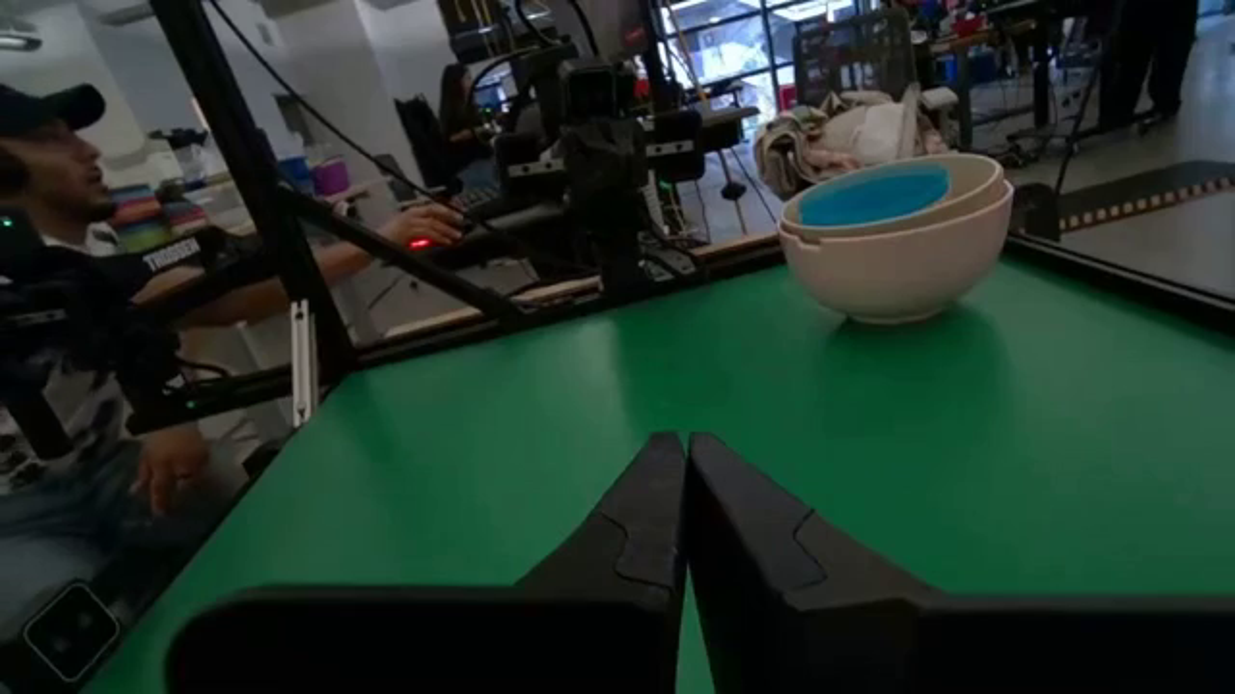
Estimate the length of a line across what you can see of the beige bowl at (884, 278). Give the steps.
Real size ≈ 14.9 cm
Edge pixels: (806, 285), (1002, 243)
Size in pixels = √((1002 - 806)² + (285 - 243)²) = 200 px
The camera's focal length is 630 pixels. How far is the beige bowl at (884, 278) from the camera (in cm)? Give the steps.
Depth = focal length × real size / size in pixels = 630 × 14.9 / 200 = 46.9 cm
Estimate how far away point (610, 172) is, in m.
0.541
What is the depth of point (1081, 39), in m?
3.606
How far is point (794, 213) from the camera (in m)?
0.557
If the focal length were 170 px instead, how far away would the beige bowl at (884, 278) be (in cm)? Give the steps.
Depth = focal length × real size / size in pixels = 170 × 14.9 / 200 = 12.7 cm
